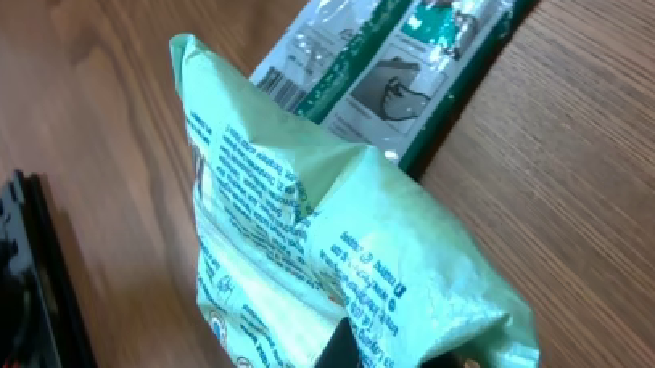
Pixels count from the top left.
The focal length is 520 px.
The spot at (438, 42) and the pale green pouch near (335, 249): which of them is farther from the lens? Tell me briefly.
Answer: I think the spot at (438, 42).
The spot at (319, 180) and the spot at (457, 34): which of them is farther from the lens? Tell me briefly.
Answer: I think the spot at (457, 34).
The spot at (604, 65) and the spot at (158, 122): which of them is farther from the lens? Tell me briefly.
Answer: I think the spot at (158, 122).
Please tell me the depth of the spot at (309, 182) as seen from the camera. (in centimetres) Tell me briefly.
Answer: It's 9.7 centimeters away.
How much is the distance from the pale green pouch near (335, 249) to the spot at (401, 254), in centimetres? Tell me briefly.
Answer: Looks like 1.3 centimeters.
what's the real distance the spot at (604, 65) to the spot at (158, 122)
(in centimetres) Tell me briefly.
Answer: That's roughly 32.8 centimeters.
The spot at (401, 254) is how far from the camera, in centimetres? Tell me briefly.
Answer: The depth is 8.3 centimeters.
